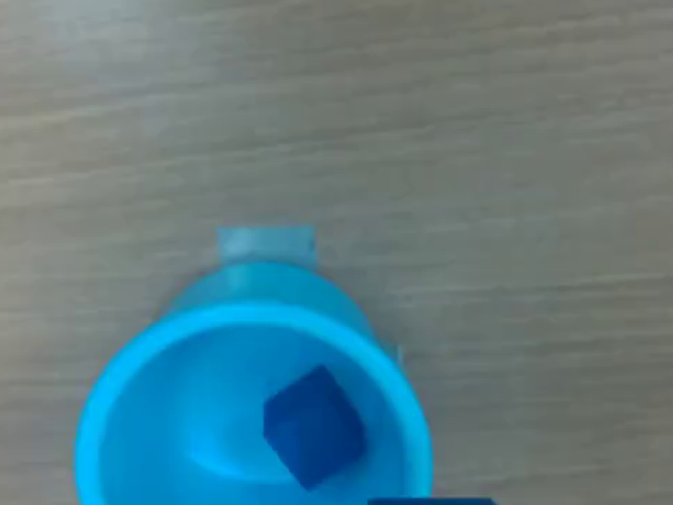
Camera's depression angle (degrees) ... 75°
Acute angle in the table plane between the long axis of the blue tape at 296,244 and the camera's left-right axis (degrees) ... 1°
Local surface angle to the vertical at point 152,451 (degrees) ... 7°
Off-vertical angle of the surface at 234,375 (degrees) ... 88°
